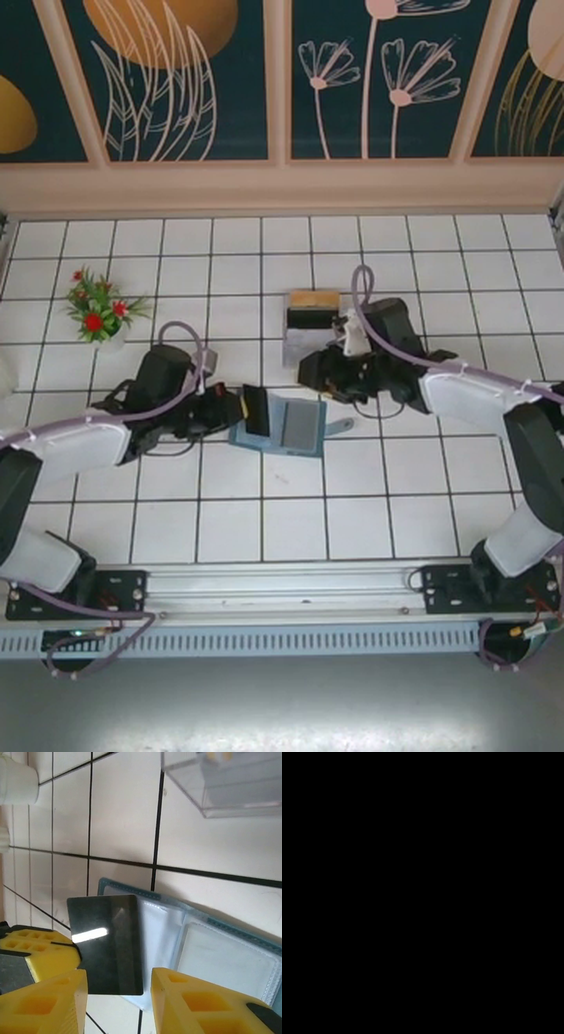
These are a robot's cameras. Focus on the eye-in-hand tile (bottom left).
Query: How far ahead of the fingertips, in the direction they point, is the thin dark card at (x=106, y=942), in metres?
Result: About 0.074 metres, forward only.
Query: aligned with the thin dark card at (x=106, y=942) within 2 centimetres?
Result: no
